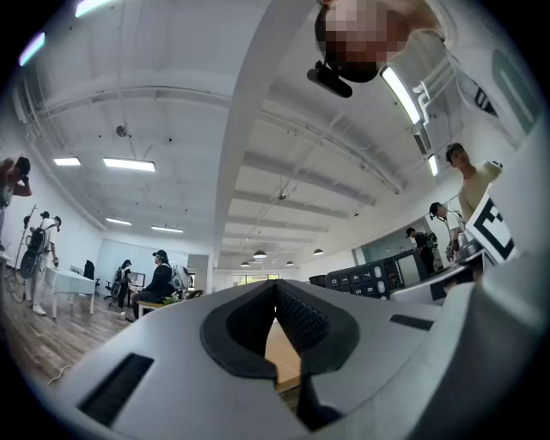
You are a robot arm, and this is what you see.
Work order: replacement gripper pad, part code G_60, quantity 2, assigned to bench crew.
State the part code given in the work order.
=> The part code is G_60.
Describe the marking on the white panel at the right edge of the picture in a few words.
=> A bold black-and-white square marker pattern
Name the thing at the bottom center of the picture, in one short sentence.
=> It is a gripper with dark, curved jaws.
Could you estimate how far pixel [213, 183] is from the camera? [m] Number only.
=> 3.56
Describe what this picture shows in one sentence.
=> A wide fisheye view past a gripper's dark jaws shows a bright white room with several people standing or sitting around it, and one person leaning in close at the top right.
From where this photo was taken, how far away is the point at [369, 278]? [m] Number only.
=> 0.16
